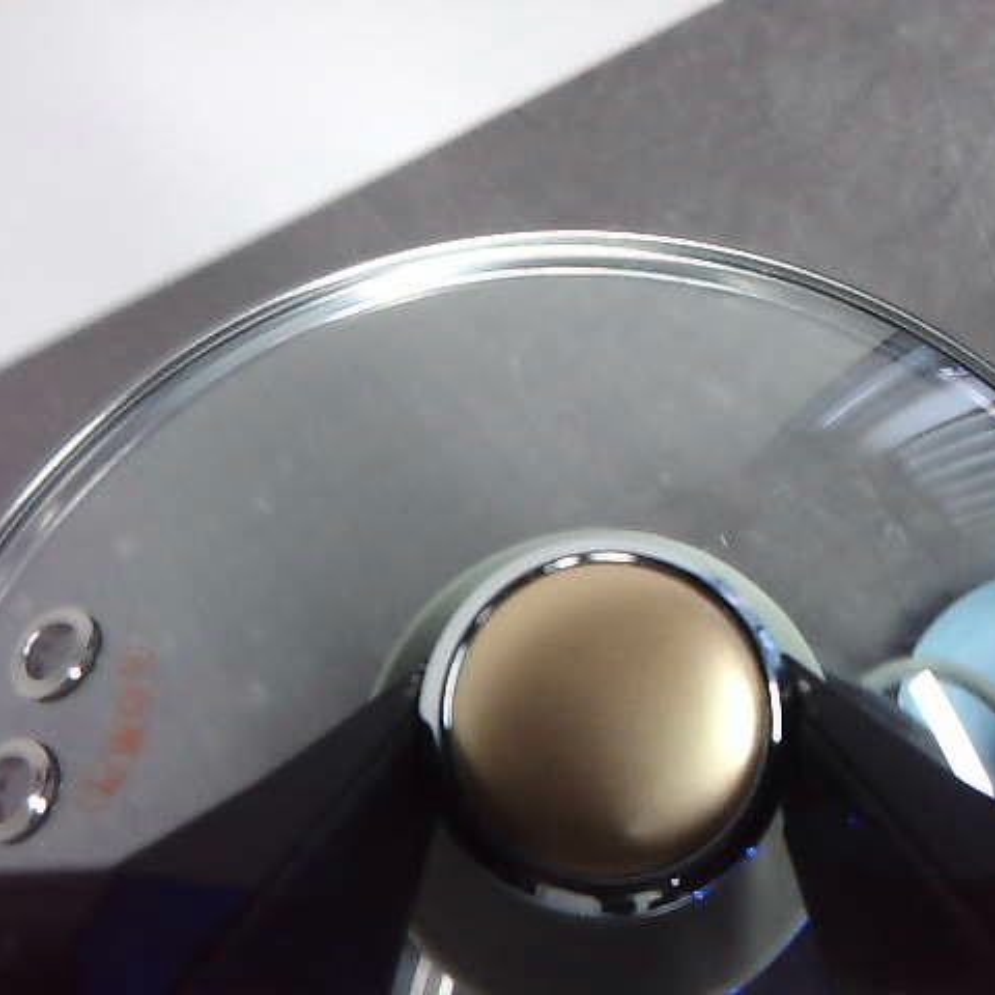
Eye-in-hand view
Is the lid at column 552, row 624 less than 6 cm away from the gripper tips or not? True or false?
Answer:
True.
